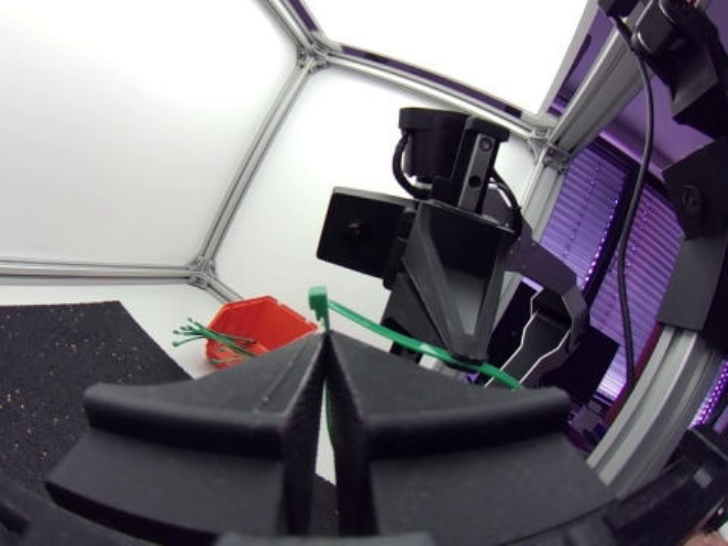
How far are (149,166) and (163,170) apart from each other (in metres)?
0.044

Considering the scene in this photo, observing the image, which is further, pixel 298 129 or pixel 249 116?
pixel 298 129

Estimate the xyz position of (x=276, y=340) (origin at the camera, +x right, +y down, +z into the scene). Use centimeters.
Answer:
(-20.2, 16.1, 78.0)

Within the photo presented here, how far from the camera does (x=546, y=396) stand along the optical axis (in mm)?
43

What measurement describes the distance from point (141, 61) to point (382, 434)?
0.714 metres

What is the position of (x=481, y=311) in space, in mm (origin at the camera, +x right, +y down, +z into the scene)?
(43, 15, 121)

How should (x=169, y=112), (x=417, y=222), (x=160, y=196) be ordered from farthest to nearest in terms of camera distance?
(x=160, y=196) → (x=169, y=112) → (x=417, y=222)

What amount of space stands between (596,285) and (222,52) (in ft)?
8.565

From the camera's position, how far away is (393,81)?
0.806 meters

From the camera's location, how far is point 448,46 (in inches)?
23.38

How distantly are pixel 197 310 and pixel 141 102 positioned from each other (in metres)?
0.513

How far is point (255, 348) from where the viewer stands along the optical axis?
76.6 cm

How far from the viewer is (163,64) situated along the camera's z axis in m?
0.499

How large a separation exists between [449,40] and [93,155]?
74.4cm

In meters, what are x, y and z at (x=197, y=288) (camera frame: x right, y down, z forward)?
(-0.470, 0.051, 0.900)

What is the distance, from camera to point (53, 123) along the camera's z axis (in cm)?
35.9

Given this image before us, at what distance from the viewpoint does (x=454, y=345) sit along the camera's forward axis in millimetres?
105

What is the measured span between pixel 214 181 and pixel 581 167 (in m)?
2.646

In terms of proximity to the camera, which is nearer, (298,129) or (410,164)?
(410,164)

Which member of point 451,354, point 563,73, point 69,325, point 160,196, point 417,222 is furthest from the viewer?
point 160,196

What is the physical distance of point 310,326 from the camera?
0.759 m

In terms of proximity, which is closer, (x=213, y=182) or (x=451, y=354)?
(x=451, y=354)

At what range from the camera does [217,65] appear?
62.7cm
